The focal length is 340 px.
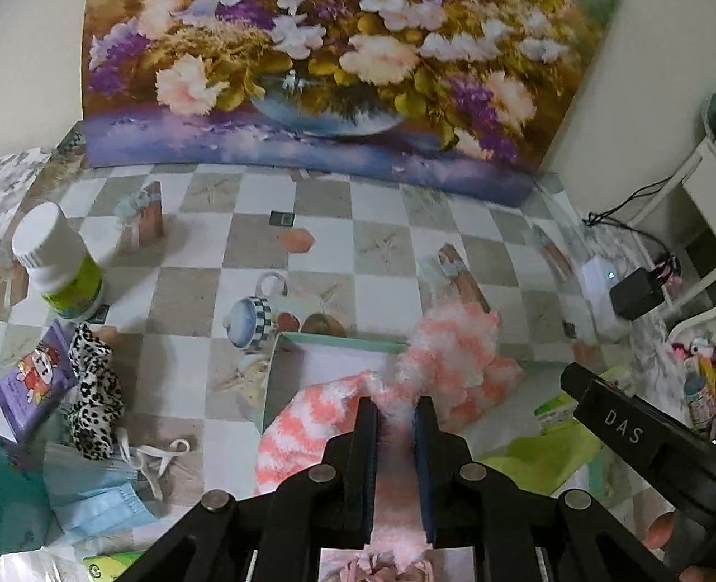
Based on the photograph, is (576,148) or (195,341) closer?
(195,341)

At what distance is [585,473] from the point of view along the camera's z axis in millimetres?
238

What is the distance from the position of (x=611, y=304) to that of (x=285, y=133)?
0.44 m

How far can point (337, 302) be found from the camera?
29.5 centimetres

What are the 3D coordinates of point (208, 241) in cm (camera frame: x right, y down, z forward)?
(-14.2, -4.8, 30.2)

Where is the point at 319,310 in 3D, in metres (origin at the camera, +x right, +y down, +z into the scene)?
(-0.033, 0.016, 0.288)

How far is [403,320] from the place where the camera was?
0.982 feet

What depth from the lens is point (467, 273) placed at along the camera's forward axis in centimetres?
34.3

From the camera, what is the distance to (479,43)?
10.95 inches

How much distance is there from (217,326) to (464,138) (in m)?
0.33

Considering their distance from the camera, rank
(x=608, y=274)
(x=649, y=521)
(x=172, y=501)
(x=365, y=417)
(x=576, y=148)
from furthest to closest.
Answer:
(x=576, y=148), (x=608, y=274), (x=649, y=521), (x=172, y=501), (x=365, y=417)

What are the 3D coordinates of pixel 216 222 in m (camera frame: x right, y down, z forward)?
(-0.139, -0.068, 0.314)

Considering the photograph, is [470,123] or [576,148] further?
[576,148]

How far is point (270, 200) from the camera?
342 mm

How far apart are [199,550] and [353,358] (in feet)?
0.72

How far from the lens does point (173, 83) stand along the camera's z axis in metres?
0.28

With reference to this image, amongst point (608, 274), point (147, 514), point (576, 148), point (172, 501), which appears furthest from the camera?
point (576, 148)

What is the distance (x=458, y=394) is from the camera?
0.12m

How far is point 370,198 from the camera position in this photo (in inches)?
14.68

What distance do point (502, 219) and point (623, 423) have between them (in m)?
0.36

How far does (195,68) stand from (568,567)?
0.43 meters

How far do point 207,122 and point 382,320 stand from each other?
286 millimetres

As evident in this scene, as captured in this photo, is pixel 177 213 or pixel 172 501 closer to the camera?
pixel 172 501
